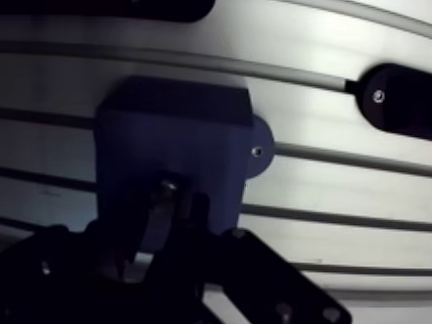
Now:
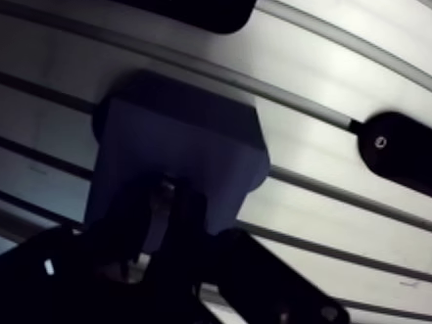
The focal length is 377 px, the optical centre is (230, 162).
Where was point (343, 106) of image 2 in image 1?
[334, 68]
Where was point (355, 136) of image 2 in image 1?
[352, 96]
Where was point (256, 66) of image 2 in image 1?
[238, 47]
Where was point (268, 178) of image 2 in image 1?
[276, 156]
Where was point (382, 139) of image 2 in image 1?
[380, 93]
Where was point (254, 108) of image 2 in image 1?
[245, 89]
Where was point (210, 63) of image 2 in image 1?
[193, 54]
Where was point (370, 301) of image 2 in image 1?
[409, 265]
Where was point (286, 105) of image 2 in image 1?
[277, 79]
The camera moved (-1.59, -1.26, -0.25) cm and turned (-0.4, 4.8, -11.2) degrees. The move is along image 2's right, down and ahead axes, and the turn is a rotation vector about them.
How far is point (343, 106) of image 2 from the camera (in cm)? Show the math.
In image 1: (334, 68)
Lens distortion: too large to triangulate
Depth by eye ≈ 23.3 cm
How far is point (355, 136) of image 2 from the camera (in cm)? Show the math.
In image 1: (352, 96)
Lens distortion: too large to triangulate
Depth by eye ≈ 24.3 cm
